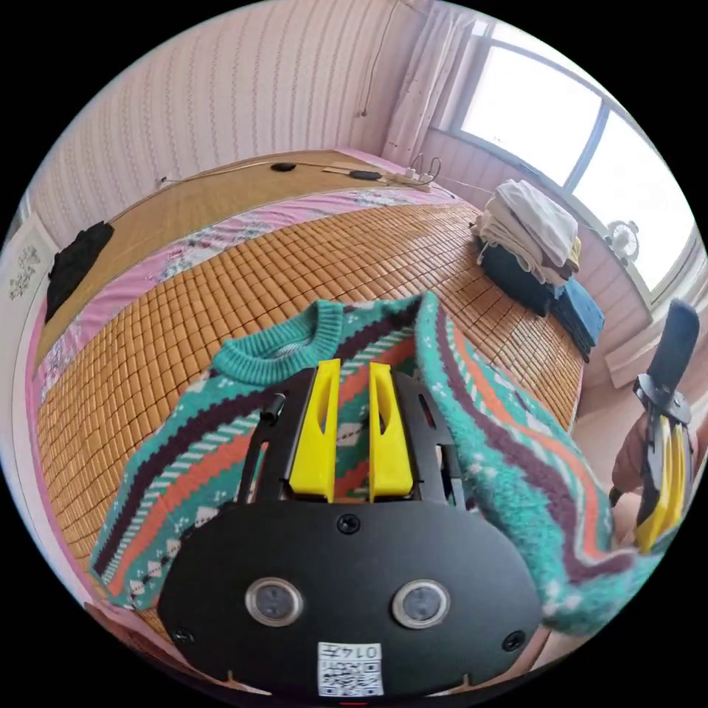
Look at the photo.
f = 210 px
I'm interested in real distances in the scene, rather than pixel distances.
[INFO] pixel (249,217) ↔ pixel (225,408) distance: 25.9 inches.
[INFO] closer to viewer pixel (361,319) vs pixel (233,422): Pixel (233,422).
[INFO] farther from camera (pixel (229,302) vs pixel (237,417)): Pixel (229,302).
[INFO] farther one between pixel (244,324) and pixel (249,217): Pixel (249,217).
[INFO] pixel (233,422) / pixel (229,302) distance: 10.2 inches.
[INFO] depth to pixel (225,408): 10.2 inches.
